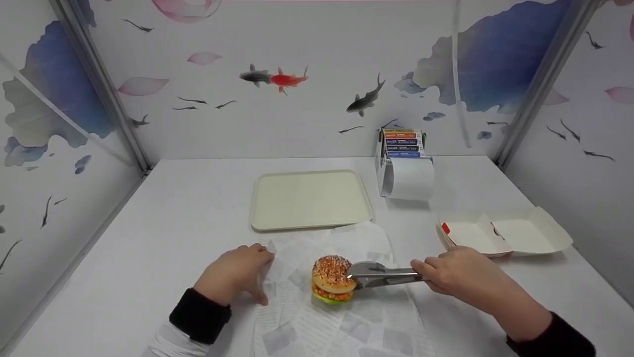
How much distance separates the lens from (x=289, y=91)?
76.6cm

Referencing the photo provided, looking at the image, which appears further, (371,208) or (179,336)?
(371,208)

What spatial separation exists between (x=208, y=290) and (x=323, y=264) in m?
0.207

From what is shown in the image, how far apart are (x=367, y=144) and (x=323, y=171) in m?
0.177

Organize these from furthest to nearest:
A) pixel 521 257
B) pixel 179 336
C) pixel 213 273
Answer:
pixel 521 257, pixel 213 273, pixel 179 336

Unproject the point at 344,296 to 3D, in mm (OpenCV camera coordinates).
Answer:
(58, 211, 471)

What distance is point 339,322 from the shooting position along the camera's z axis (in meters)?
0.473

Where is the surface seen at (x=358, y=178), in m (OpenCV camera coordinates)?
(0.140, 0.001, 0.793)

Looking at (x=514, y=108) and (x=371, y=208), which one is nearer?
(x=371, y=208)

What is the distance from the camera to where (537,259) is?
569mm

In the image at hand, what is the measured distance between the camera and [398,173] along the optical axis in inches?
25.90

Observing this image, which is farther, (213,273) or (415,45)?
(415,45)

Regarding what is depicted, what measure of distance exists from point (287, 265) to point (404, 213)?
33.3 cm

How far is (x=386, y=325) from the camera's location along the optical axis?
463 mm

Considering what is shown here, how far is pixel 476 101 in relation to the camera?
782mm

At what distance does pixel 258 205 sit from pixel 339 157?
1.092ft

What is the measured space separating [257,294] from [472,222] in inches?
20.77

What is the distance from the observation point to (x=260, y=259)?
0.508 meters

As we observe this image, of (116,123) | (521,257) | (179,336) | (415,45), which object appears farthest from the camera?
(116,123)

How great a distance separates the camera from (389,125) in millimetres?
830

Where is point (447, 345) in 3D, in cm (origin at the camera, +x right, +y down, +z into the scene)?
(22.6, 27.9, 43.9)

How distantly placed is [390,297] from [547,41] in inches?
30.44

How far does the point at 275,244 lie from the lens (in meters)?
0.608
